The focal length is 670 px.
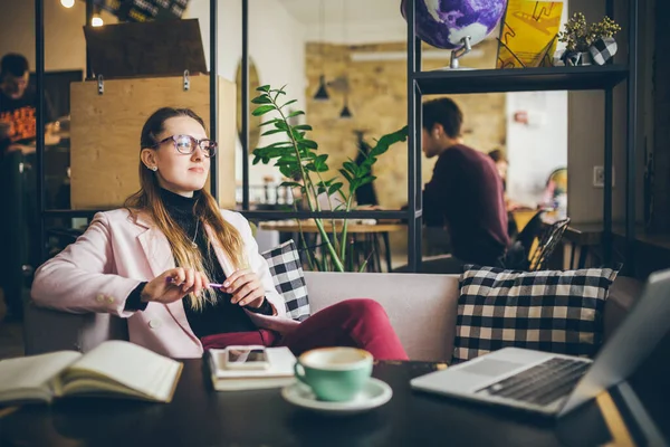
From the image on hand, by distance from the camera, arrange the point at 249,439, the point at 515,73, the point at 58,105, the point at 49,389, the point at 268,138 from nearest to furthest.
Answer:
the point at 249,439
the point at 49,389
the point at 515,73
the point at 58,105
the point at 268,138

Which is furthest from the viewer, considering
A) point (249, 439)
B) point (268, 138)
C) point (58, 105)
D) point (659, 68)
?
point (268, 138)

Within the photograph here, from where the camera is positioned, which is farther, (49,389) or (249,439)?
(49,389)

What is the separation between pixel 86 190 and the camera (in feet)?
8.80

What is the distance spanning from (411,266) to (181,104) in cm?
110

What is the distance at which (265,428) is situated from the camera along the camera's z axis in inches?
36.3

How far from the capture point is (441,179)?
3.39m

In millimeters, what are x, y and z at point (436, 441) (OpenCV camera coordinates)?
(131, 284, 868)

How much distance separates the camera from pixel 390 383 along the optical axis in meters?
1.12

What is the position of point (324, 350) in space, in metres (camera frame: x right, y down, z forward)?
(-0.02, 0.19, 1.01)

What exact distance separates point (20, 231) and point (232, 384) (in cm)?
427

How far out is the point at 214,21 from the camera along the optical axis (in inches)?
97.7

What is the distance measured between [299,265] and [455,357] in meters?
0.57

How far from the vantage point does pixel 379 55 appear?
968 cm

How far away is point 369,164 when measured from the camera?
2.58 m

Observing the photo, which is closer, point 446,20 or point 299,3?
point 446,20

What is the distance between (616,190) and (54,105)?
179 inches

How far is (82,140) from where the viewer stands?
2.70 meters

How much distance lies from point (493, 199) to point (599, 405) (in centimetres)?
237

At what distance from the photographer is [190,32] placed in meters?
2.64

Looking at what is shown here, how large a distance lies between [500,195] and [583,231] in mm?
521

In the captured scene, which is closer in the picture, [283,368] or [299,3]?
[283,368]

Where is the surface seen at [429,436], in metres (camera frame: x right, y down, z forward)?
(0.13, 0.28, 0.89)
